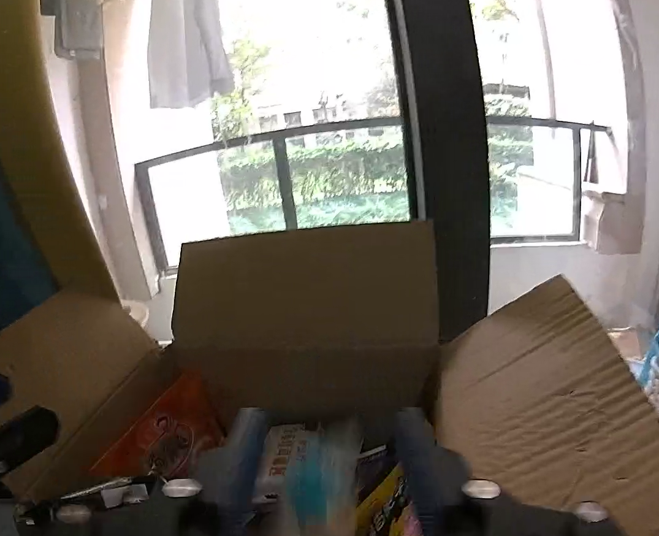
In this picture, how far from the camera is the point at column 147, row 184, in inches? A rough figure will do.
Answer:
~72 in
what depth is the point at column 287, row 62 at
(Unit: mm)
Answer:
~1553 mm
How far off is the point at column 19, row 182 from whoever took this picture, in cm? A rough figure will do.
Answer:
~26 cm
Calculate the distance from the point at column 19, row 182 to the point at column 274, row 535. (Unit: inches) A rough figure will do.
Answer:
~15 in
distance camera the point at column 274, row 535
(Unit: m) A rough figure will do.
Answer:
~0.22 m
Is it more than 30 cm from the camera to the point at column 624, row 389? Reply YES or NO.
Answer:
NO
